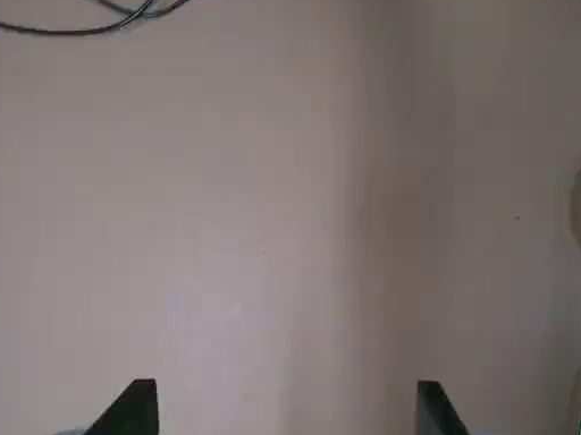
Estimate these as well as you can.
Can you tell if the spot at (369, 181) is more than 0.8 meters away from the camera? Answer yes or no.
No

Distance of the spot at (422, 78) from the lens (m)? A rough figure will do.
0.51 meters

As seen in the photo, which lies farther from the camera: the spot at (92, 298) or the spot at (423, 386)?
The spot at (92, 298)

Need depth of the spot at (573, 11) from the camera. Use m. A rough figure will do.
0.50 meters

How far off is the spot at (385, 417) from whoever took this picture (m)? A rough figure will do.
0.51 meters

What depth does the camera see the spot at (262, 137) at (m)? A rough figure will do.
0.52 meters

